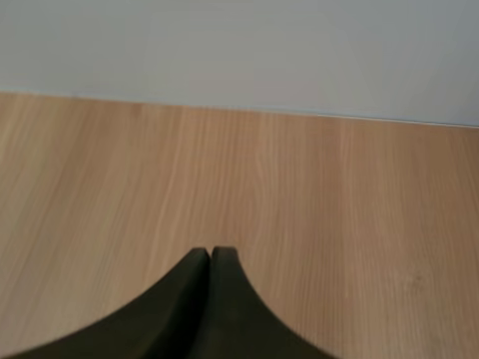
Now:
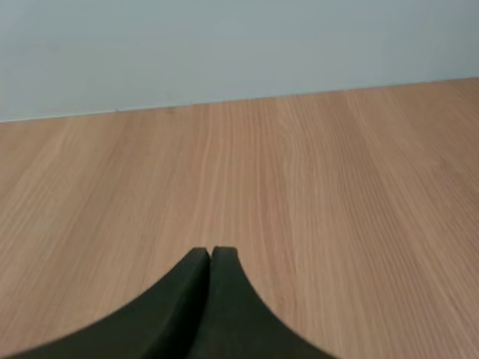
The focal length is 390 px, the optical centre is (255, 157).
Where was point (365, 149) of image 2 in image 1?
[340, 293]
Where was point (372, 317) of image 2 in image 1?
out of view
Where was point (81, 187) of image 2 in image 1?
[70, 306]
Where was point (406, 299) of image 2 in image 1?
out of view
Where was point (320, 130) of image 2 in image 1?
[302, 253]
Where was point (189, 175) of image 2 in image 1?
hidden
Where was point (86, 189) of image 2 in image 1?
[75, 311]
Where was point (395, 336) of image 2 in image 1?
out of view
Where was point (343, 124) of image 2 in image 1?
[326, 246]
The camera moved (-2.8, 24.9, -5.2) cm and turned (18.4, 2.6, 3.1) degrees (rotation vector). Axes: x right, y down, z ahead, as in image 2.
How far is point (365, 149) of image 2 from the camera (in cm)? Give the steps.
Same point in image 1: (340, 293)
Lens distortion: small
Without the rotation = (340, 293) rotated by (-18.4, -2.6, -3.1) degrees = (348, 449)
Parallax in y = 449 − 149 = 300 px
Pixels from centre = 449 − 157 = 292 px
Depth = (focal length × move down − pixels from centre × move ahead) ÷ parallax = (390 × 24.9 − 292 × (-5.2)) ÷ 300 = (9711 − (-1518.4)) ÷ 300 = 11229.4 ÷ 300 = 37.4 cm
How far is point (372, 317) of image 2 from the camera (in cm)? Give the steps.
Same point in image 1: out of view, so can't triangulate
Depth by eye ≈ 23.3 cm
